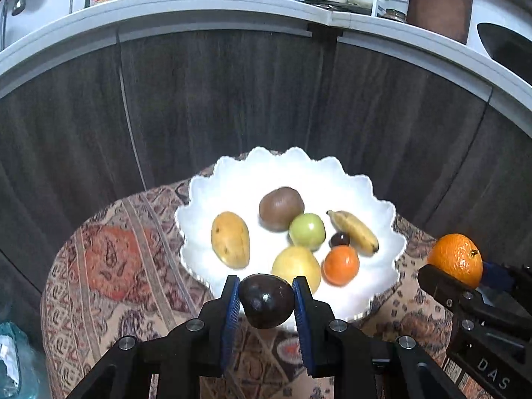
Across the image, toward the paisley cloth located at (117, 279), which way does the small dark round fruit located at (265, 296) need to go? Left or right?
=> Left.
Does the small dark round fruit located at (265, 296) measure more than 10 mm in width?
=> Yes.
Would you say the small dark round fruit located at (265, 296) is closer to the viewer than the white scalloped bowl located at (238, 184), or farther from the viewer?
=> Closer.
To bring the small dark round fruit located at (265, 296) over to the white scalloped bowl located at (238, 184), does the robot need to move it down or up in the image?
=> Up.
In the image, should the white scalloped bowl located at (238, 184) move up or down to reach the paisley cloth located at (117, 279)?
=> Down.
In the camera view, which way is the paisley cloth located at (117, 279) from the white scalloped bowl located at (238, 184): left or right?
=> Left.
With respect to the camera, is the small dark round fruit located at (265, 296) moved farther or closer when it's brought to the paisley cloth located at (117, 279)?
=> Farther.
